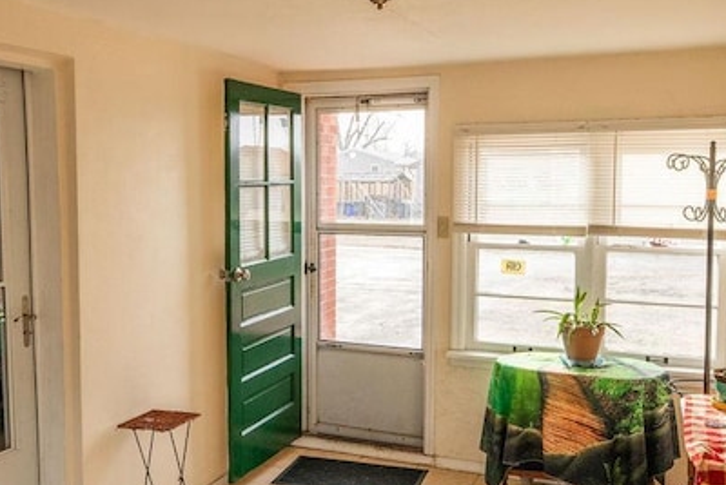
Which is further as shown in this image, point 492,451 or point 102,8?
point 492,451

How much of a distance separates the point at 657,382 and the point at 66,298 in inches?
105

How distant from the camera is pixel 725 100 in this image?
3875 mm

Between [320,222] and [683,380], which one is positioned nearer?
[683,380]

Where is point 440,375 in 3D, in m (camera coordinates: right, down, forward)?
(0.44, 0.77, 4.53)

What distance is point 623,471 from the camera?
3.63 meters

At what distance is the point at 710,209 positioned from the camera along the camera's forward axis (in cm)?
368

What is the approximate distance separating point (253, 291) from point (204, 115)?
1.00 metres

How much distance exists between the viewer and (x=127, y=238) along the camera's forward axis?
3.36 metres

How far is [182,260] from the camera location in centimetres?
377

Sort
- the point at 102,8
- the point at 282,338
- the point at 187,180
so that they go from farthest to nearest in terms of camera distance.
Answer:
the point at 282,338 > the point at 187,180 > the point at 102,8

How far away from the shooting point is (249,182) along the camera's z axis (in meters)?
4.12

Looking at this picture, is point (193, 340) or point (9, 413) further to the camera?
point (193, 340)

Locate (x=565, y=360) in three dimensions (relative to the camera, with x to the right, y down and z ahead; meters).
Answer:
(1.01, 0.59, 3.95)

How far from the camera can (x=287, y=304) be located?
4599 mm

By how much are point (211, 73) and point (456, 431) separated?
2.43 meters

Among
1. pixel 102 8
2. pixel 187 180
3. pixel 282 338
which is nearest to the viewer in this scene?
pixel 102 8

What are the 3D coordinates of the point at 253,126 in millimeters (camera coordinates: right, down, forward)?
(-601, -634, 4188)

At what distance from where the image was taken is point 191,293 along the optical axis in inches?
152

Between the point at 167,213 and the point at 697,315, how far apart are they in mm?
2713

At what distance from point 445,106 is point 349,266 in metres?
1.19

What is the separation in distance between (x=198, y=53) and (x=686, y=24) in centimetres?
224

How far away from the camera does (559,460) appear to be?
373 centimetres
